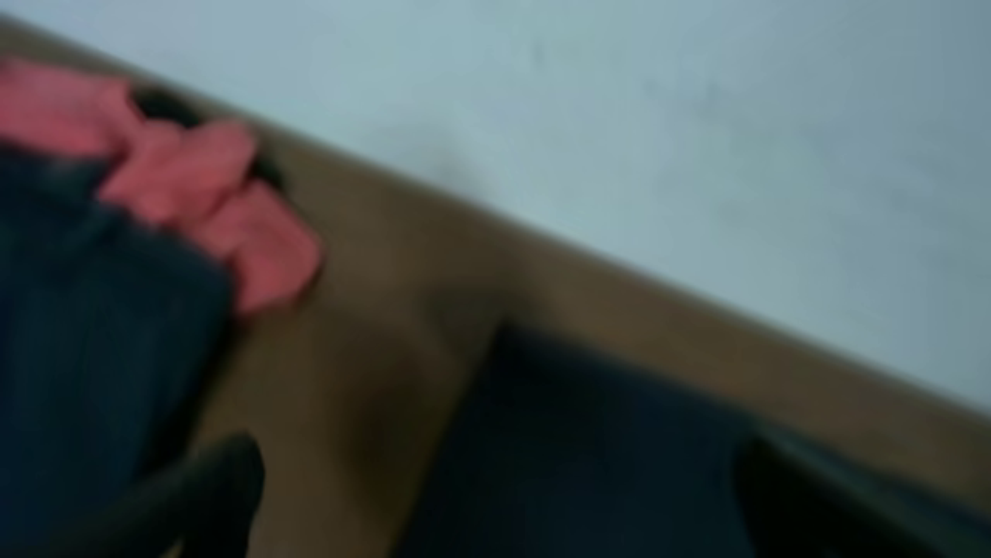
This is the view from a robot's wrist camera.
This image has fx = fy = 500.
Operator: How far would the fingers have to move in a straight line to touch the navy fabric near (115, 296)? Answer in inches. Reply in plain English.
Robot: About 8.5 inches.
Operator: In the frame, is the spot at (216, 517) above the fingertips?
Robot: No.
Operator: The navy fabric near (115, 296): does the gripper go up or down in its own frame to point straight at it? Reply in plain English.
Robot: Go down.
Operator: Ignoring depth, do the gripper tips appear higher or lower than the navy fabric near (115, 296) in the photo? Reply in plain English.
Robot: In the photo, the gripper tips appear lower than the navy fabric near (115, 296).
